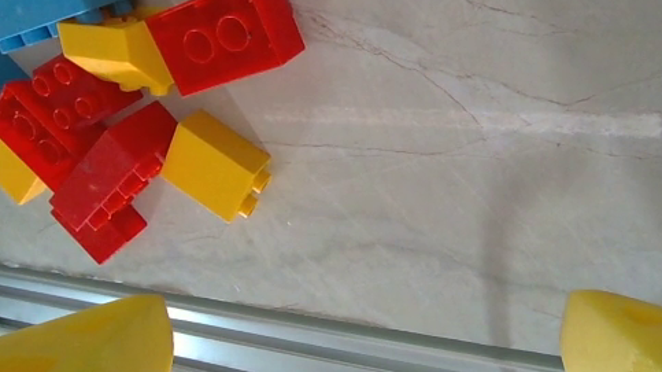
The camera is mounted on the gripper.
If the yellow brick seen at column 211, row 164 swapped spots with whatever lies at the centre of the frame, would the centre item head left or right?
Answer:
Left
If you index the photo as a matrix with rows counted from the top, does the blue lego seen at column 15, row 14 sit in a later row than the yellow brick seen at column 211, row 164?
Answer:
No
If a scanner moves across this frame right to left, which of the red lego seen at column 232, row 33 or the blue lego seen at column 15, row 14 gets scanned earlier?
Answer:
The red lego
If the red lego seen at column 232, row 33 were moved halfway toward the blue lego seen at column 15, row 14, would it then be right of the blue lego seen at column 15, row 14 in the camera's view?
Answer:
Yes
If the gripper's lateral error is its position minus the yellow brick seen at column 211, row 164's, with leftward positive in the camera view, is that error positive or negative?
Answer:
Negative
